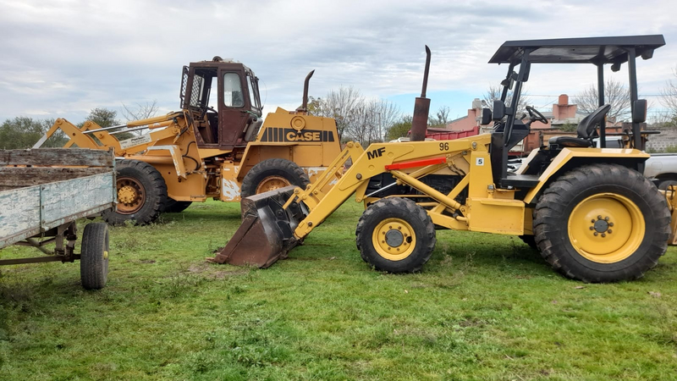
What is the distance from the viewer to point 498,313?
457cm

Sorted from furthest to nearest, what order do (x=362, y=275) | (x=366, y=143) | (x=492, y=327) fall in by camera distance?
(x=366, y=143) → (x=362, y=275) → (x=492, y=327)

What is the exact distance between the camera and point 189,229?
984 cm

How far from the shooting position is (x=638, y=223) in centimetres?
569

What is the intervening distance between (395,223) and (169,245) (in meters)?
4.01

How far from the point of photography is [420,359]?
360 cm

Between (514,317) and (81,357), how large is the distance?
353cm

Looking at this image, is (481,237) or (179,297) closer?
(179,297)

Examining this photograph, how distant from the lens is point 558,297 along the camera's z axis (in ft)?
16.7

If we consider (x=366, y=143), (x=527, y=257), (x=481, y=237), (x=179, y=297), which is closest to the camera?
(x=179, y=297)

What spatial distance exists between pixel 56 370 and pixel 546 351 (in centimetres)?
350

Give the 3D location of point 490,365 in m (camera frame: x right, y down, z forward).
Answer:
(1.07, 1.23, 3.53)

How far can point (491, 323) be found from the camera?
4.33 m

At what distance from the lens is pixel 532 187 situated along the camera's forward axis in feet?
19.9

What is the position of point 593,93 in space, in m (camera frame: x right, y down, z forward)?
(16.00, -6.08, 31.59)

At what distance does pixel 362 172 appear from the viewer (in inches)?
257

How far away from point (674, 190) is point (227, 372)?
5.64 metres

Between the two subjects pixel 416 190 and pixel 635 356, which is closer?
pixel 635 356

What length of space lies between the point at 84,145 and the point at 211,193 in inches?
118

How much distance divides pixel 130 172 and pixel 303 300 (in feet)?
22.2

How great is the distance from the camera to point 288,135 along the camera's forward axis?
418 inches

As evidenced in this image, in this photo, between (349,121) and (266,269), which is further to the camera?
(349,121)

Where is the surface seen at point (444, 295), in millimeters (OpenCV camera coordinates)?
(1085, 1077, 5148)
